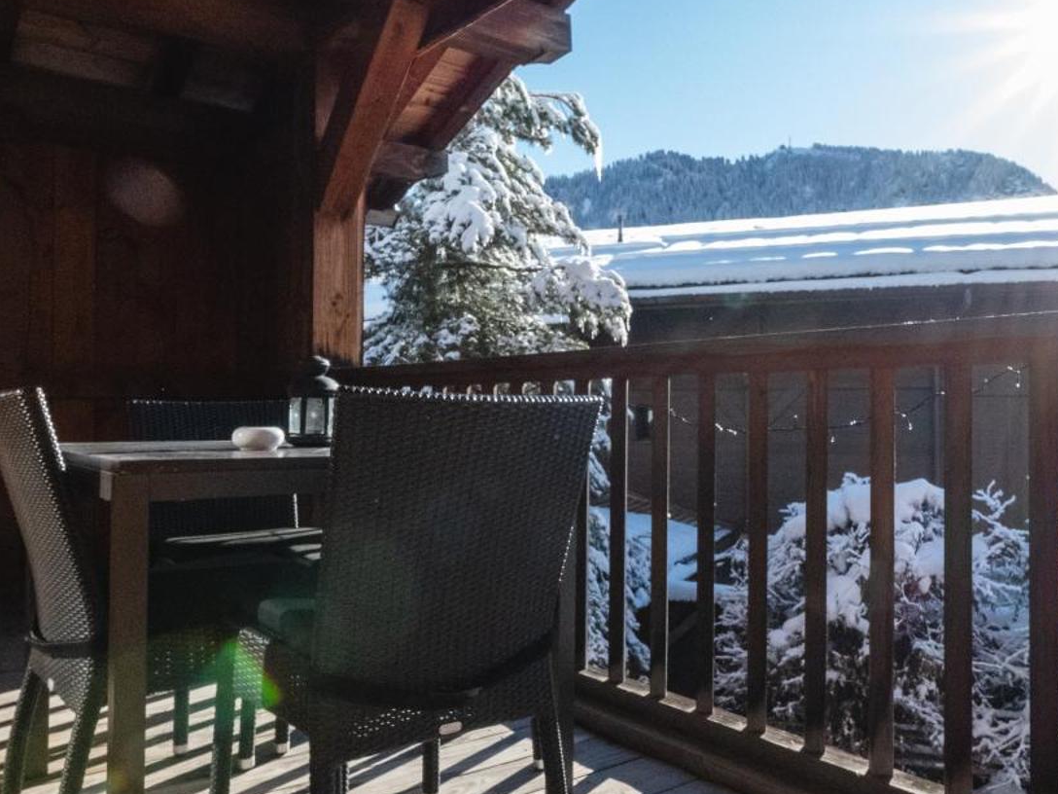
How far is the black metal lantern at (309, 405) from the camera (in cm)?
247.7
